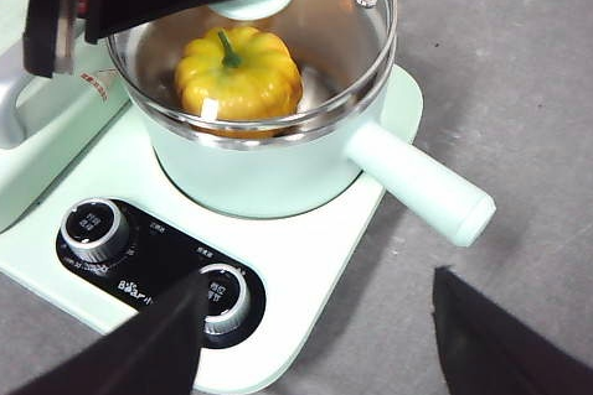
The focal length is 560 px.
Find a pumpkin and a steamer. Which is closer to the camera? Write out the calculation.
Pumpkin: pixel (240, 76), depth ≈ 34.6 cm
Steamer: pixel (272, 175), depth ≈ 30.2 cm
Comparison: 30.2 < 34.6
Answer: steamer
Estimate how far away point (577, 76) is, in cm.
48.9
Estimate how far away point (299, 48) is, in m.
0.357
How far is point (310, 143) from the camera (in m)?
0.285
